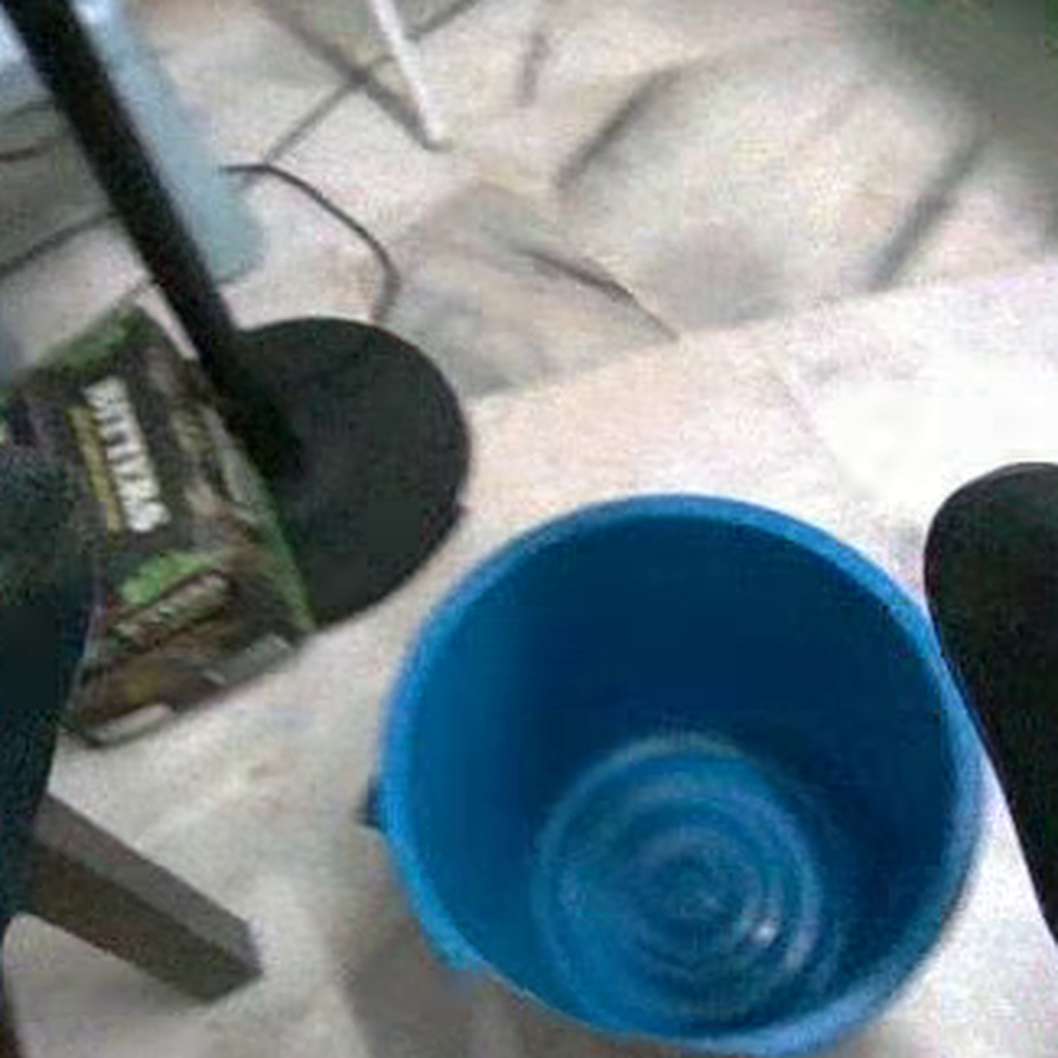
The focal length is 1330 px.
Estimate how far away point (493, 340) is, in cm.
103.9
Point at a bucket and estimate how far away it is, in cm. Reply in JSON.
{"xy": [685, 789], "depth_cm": 81.8}
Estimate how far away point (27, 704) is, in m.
0.088
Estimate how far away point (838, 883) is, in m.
0.756
